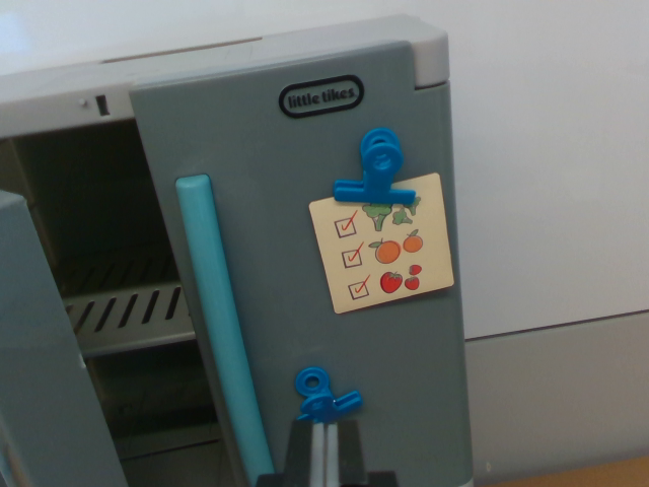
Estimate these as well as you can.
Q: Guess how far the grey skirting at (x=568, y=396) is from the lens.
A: Its depth is about 0.699 meters.
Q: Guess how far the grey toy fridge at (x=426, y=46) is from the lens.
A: Its depth is about 0.351 meters.
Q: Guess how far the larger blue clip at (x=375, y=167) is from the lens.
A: Its depth is about 0.356 meters.
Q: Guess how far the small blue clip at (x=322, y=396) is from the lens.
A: Its depth is about 0.407 meters.
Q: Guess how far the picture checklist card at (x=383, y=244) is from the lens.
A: Its depth is about 0.384 meters.
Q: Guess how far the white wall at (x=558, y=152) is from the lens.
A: Its depth is about 0.592 meters.
